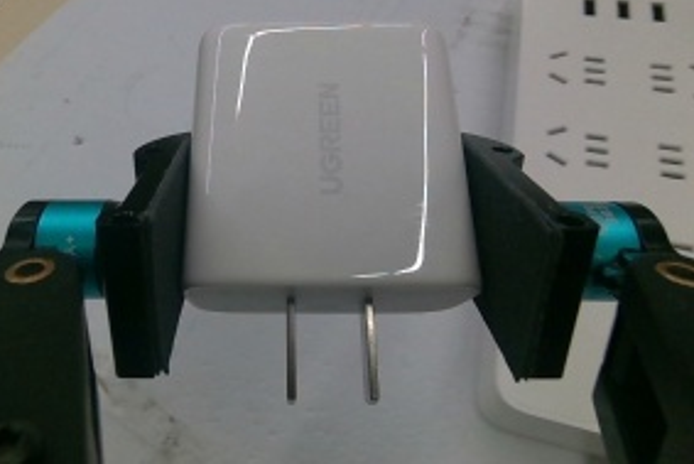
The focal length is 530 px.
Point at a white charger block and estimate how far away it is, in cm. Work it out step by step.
Position in the image: (329, 224)
Endpoints: (192, 168), (464, 168)
Apparent span = 464 - 192 = 272 px
Physical span ≈ 4.7 cm
Depth = focal length × physical span / apparent span = 530 × 4.7 / 272 = 9.2 cm
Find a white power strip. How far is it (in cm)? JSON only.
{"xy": [633, 121], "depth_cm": 20.7}
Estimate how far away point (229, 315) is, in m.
0.217
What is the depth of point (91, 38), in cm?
32.5
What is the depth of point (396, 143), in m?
0.093
